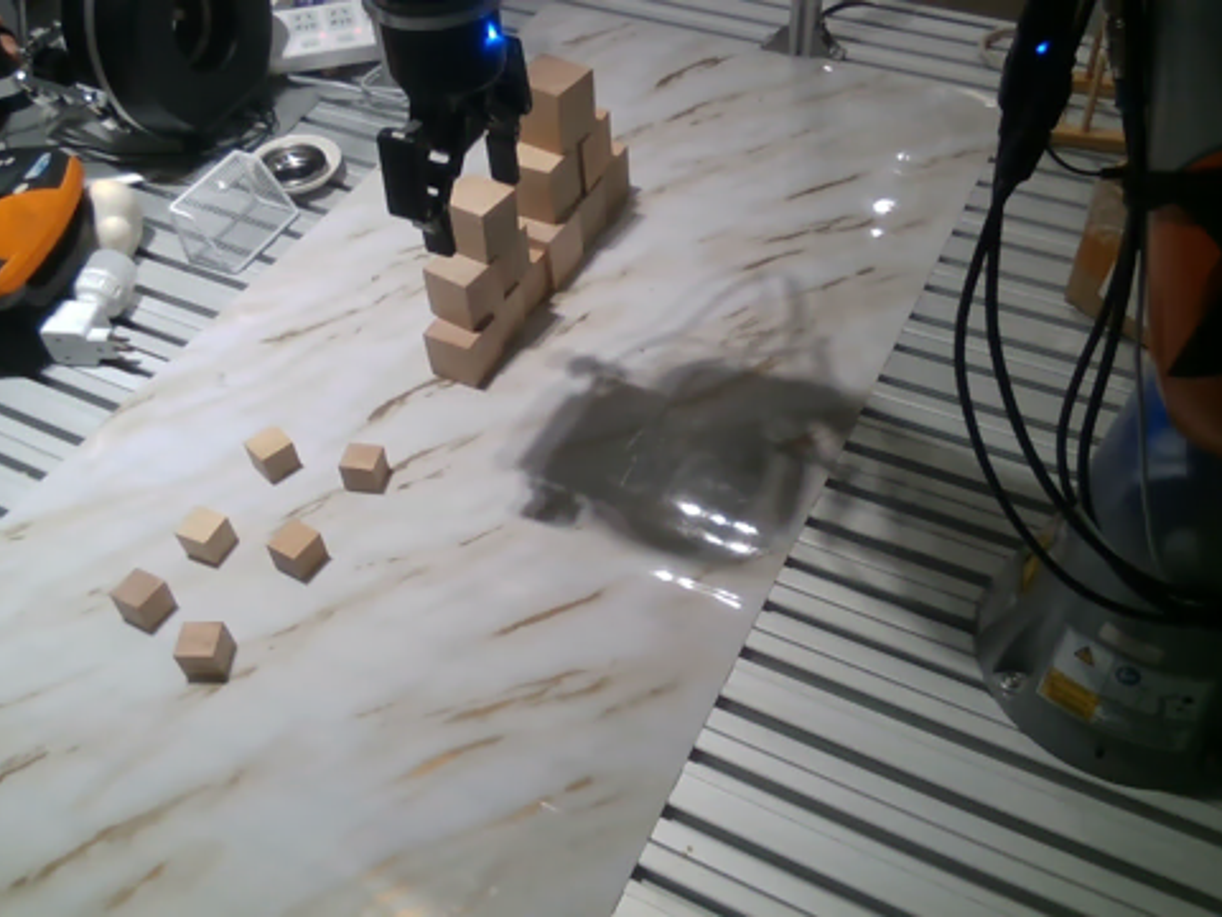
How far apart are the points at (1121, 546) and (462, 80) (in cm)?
48.4
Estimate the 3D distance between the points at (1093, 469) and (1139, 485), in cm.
3.0
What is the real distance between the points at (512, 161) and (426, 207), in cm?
11.3
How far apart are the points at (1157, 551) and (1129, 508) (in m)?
0.029
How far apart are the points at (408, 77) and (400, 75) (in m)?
0.006
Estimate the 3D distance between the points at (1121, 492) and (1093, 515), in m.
0.021
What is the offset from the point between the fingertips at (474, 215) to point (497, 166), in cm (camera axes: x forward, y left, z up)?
1.7, -1.5, 3.9
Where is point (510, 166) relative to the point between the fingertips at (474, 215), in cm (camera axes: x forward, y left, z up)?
1.1, -2.5, 3.8
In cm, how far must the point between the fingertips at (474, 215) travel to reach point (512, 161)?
4.9
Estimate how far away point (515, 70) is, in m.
0.811
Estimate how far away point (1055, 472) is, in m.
0.735
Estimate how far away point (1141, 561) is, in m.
0.666
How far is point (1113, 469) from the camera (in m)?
0.685
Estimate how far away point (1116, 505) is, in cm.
67.9
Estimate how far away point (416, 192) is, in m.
0.749
